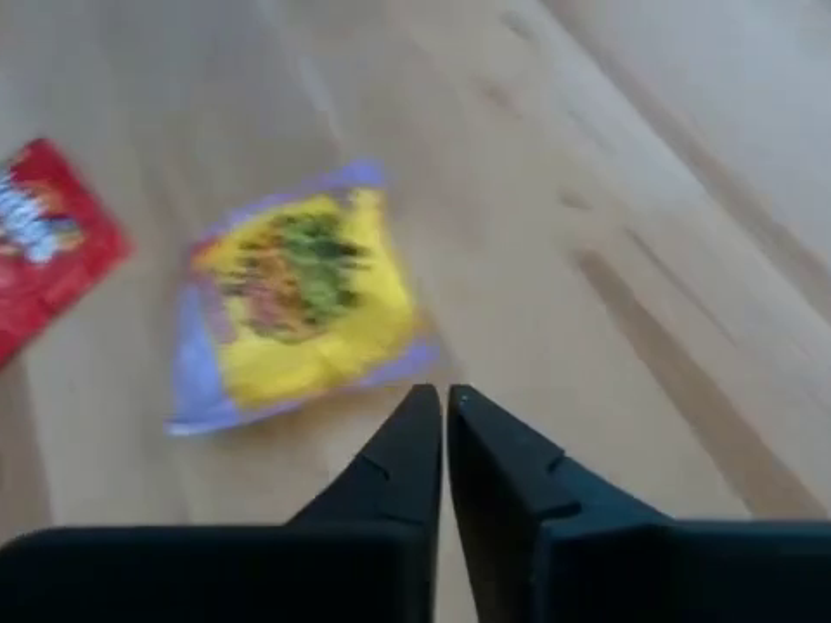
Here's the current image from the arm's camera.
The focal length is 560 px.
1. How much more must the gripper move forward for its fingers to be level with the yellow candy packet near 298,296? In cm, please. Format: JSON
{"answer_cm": 5.5}
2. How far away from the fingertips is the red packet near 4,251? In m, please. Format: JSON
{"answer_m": 0.187}
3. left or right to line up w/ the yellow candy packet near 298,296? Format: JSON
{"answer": "left"}
